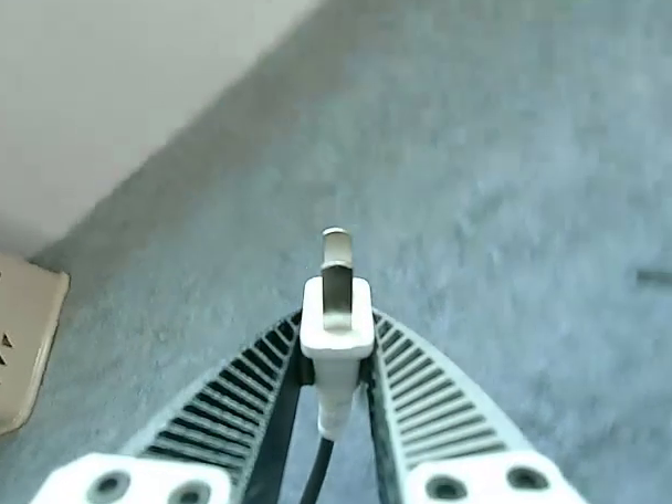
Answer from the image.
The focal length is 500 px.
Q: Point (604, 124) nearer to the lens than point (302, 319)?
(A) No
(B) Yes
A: A
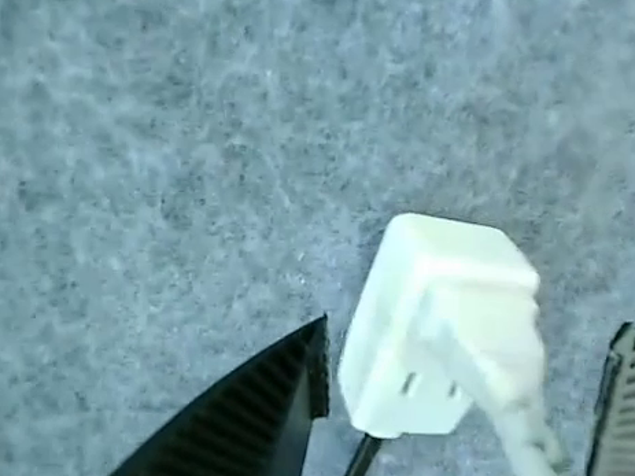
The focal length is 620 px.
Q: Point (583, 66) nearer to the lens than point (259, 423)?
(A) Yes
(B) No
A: B
